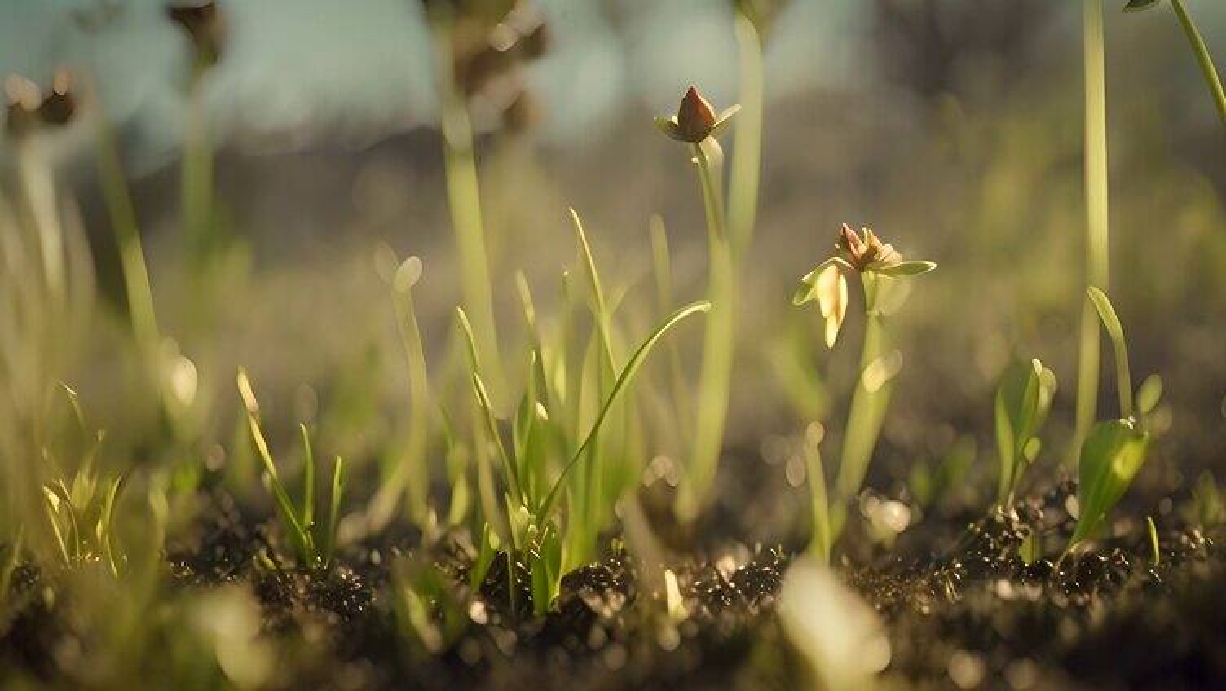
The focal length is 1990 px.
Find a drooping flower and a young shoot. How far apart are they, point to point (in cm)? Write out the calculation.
Drooping flower: pixel (851, 261), depth ≈ 31.3 cm
Young shoot: pixel (871, 362), depth ≈ 34.3 cm
Offset in the image plane ≈ 1.8 cm
Depth offset = 34.3 − 31.3 = 3.0 cm
Total distance = √(offset in the image plane² + depth offset²) = √(1.8² + 3.0²) = 3.5 cm
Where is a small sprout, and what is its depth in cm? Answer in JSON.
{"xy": [1021, 419], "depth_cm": 33.2}
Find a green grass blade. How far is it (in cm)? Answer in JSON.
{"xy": [617, 393], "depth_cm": 31.4}
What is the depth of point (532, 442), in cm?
32.1
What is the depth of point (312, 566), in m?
0.336
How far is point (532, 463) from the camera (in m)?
0.323
